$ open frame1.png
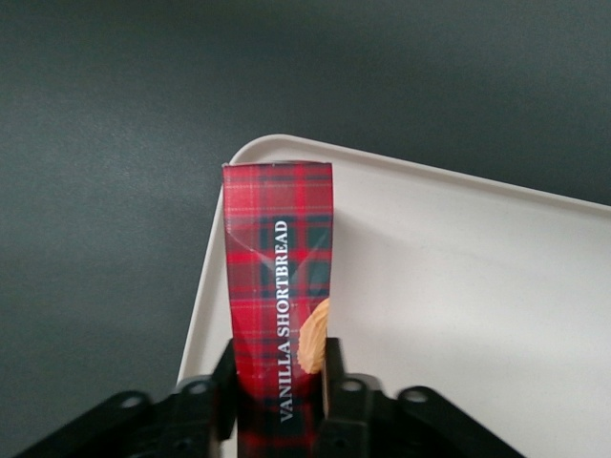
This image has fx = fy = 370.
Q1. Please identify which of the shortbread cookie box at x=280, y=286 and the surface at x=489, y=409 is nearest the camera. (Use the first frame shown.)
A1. shortbread cookie box at x=280, y=286

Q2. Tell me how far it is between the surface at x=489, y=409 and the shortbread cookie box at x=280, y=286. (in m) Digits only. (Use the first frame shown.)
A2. 0.184

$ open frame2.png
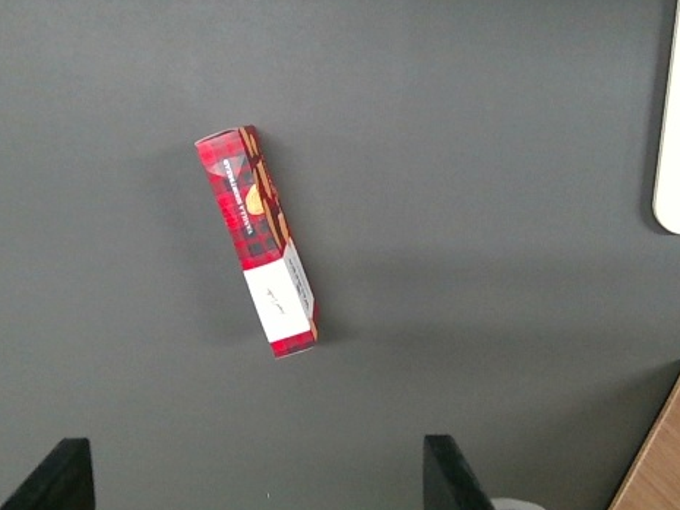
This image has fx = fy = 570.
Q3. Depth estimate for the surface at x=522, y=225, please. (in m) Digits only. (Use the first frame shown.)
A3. 0.240

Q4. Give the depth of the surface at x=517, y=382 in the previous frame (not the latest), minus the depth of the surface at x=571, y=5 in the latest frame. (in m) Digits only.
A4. -0.330

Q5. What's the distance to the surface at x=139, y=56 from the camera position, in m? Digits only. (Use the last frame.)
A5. 0.556

